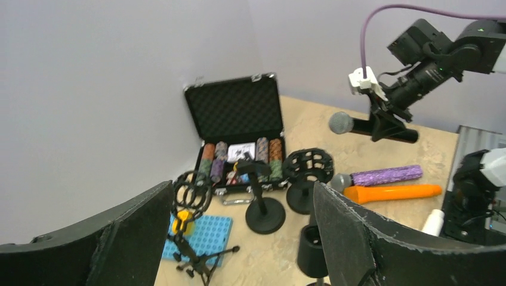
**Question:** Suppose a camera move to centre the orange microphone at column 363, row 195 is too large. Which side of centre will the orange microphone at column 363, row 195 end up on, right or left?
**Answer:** left

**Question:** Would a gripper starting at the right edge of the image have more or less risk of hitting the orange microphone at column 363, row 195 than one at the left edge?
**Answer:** more

